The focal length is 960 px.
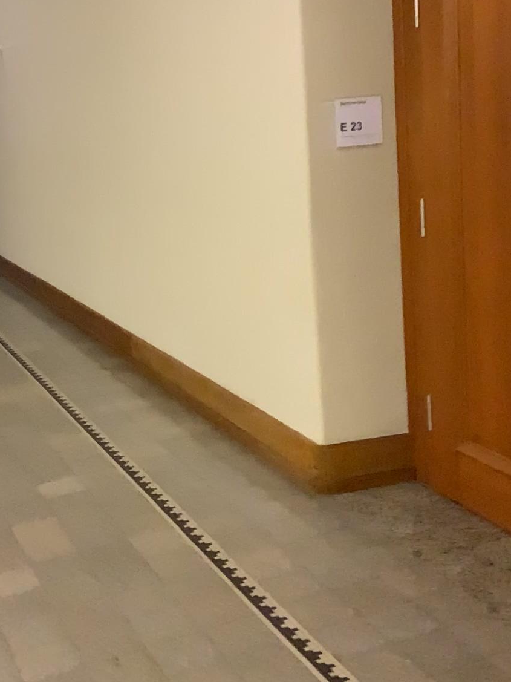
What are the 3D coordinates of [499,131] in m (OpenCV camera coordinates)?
(0.90, -0.78, 3.52)

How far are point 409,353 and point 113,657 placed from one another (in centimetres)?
188

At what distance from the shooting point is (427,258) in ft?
13.4

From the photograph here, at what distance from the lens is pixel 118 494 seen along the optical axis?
4.45 metres

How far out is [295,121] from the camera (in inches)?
158

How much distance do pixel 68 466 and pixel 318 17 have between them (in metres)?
2.45

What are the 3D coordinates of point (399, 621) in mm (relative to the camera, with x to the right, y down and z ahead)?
(478, 924, 3293)

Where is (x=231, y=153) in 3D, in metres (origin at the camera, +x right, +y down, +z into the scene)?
(-0.11, -0.91, 4.63)

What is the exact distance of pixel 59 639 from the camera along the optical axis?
3.32 meters

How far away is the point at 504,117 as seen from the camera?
3484 mm

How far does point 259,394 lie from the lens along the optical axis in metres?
4.79

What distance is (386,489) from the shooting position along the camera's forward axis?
14.4 feet

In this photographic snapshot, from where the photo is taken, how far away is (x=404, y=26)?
3948 millimetres

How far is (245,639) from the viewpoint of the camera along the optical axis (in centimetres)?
325

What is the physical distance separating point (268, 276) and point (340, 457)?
890mm
